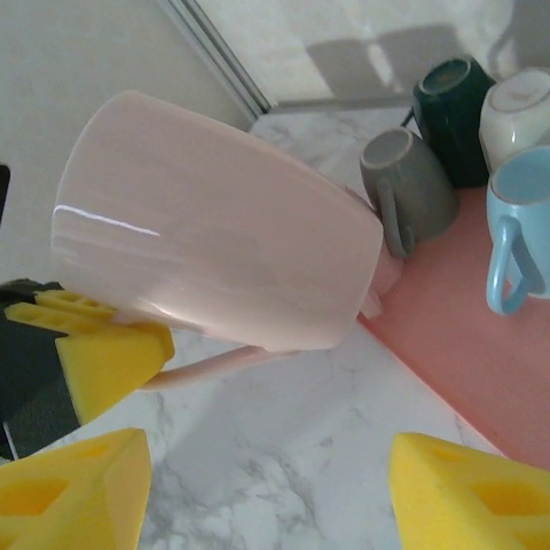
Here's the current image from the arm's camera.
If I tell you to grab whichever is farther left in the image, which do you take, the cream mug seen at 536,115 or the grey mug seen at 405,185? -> the grey mug
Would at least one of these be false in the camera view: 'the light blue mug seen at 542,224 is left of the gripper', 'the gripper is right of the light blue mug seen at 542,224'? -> yes
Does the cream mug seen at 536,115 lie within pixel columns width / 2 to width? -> yes
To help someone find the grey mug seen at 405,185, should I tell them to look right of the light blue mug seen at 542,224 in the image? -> no
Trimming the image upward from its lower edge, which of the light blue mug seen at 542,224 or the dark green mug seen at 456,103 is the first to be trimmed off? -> the light blue mug
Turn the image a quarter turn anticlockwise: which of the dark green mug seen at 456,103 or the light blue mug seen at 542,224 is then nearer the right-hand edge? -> the light blue mug
